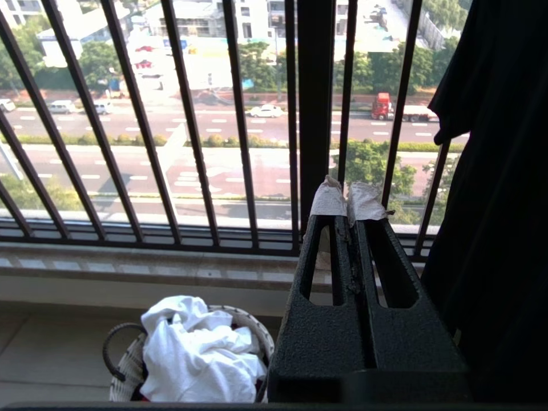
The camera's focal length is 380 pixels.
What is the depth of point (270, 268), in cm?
123.0
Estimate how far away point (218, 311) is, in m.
1.015
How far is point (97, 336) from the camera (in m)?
1.333
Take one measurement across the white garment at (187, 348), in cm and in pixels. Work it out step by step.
Physical size ≈ 28.0 cm
Opposite edges: (144, 348), (259, 350)
Size in the image = √((259 - 144)² + (350 - 348)²) = 115 px
